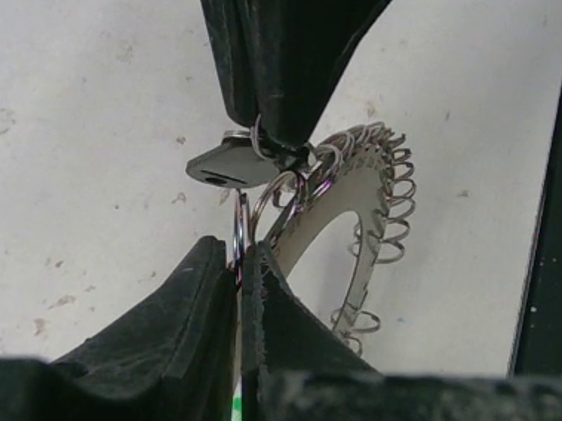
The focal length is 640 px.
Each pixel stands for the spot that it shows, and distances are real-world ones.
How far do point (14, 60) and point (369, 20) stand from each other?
320 millimetres

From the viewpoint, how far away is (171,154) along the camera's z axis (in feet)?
1.167

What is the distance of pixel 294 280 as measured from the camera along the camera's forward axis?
31.9 cm

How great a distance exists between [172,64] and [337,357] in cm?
33.0

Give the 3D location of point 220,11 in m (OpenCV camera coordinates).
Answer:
(-0.013, -0.041, 0.129)

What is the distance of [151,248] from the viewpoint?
0.330 metres

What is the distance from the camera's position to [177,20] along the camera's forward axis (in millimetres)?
403

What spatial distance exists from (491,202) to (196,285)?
0.258 m

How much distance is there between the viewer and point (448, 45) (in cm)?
38.5

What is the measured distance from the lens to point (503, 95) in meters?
0.367

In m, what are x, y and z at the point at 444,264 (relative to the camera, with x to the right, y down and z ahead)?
(0.080, 0.026, 0.321)

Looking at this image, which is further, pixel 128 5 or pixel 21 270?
pixel 128 5

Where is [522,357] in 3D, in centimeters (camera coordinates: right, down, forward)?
(11.0, 6.7, 29.9)

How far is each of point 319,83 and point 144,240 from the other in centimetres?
21.5

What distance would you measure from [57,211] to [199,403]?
282 millimetres

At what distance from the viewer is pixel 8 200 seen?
1.134 feet

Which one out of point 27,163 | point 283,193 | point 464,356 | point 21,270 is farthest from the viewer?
point 27,163

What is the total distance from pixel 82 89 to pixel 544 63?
27.5 centimetres

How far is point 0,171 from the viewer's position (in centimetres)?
35.5

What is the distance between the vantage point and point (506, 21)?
39.3cm

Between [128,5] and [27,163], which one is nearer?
[27,163]

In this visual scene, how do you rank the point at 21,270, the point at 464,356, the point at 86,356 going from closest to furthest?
the point at 86,356 < the point at 464,356 < the point at 21,270

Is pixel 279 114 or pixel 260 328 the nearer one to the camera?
pixel 260 328
